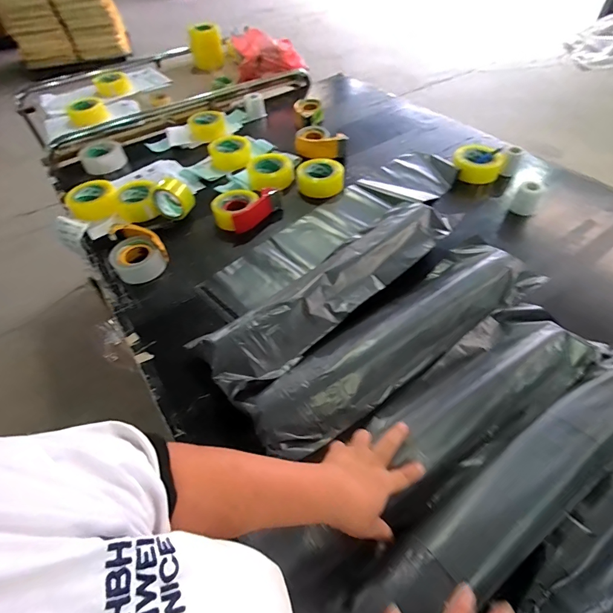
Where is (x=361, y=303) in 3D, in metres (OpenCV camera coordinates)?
(0.107, -0.006, 0.711)

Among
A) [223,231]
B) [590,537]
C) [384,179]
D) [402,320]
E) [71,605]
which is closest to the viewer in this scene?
[71,605]

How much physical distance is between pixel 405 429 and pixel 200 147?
1.09m

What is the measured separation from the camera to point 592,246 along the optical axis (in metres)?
0.86

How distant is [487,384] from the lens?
21.99 inches

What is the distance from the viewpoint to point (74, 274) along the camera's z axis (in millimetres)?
2015

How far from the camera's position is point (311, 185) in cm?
103.0

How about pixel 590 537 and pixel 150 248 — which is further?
pixel 150 248

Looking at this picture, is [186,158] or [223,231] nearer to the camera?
[223,231]

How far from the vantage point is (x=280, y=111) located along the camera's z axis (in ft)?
4.85

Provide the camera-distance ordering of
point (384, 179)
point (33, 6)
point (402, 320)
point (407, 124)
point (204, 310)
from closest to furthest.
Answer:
1. point (402, 320)
2. point (204, 310)
3. point (384, 179)
4. point (407, 124)
5. point (33, 6)

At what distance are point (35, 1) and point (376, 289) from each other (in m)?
2.34

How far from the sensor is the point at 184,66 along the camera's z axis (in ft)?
4.75

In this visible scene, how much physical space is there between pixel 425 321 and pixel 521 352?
157mm

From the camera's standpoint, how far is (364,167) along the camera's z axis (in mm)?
1109

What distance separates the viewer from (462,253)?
0.80m

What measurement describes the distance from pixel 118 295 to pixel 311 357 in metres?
0.47

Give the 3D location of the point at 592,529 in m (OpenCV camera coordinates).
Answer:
(0.369, 0.288, 0.471)

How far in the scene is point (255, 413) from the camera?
562 millimetres

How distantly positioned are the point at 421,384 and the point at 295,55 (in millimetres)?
1456

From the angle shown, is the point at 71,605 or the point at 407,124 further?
the point at 407,124

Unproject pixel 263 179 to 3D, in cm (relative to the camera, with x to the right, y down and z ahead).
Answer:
(-12.5, -36.7, 105.8)

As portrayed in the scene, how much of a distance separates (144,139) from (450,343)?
115.9 cm
